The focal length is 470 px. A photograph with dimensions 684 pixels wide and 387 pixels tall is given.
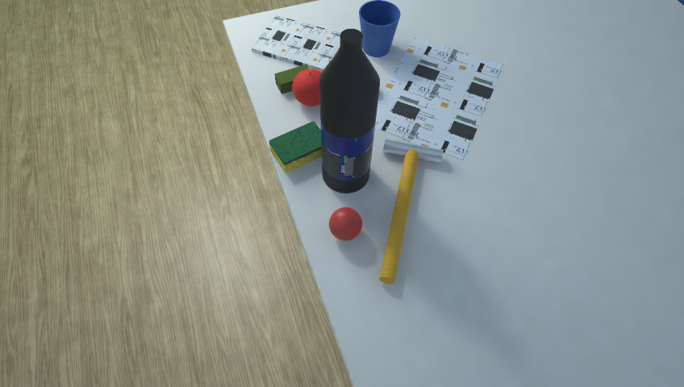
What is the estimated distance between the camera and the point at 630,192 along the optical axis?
2.848ft

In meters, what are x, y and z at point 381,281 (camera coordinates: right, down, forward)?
(0.064, 0.142, 0.760)

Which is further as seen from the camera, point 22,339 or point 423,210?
point 22,339

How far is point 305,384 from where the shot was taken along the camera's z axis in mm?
1401

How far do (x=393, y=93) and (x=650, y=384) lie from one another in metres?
0.668

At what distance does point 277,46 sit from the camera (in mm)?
1052

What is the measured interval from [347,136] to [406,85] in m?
0.343

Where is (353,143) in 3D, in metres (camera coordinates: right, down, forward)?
(0.018, -0.077, 0.738)

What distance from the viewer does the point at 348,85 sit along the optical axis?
0.649 meters

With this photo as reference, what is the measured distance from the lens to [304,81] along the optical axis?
3.009ft

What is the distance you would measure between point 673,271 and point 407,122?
0.525 m

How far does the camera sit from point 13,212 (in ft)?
5.580

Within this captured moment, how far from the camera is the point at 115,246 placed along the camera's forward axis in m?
1.635

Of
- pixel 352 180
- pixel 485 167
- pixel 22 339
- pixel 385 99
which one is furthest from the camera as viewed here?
pixel 22 339

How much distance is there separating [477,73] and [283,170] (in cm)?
48.4

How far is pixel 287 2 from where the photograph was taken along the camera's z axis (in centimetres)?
238.9

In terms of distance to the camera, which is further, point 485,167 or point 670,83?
point 670,83
